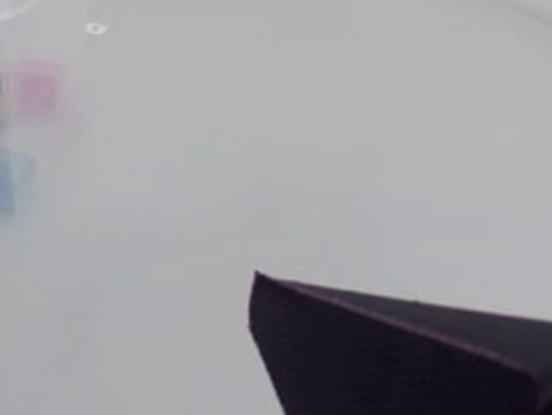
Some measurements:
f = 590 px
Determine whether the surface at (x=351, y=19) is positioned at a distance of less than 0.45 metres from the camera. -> no
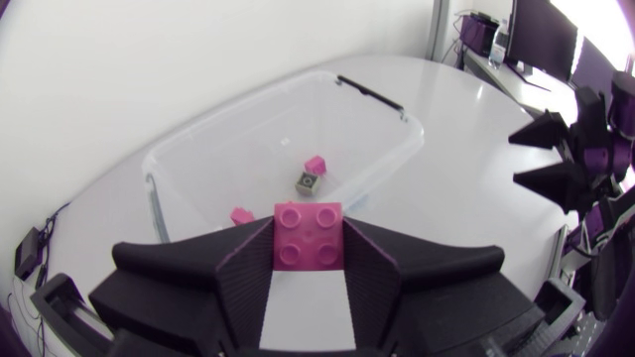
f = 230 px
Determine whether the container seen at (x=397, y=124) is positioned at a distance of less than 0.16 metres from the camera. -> no
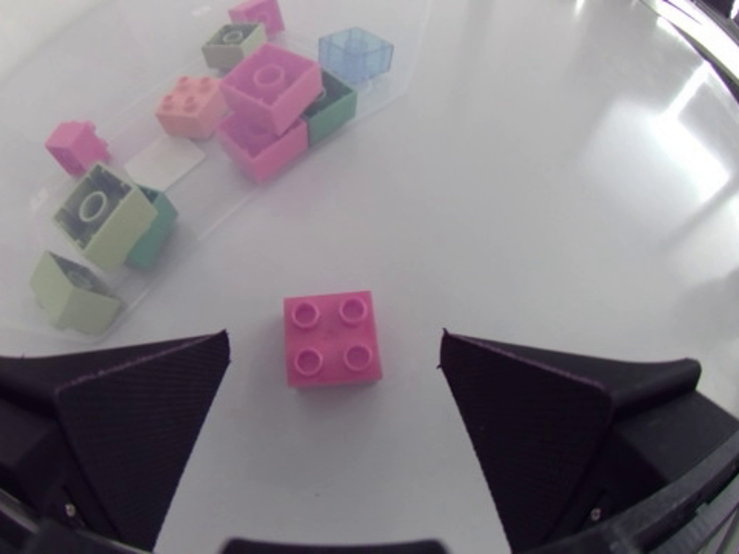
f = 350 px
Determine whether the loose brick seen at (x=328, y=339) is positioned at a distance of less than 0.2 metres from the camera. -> yes
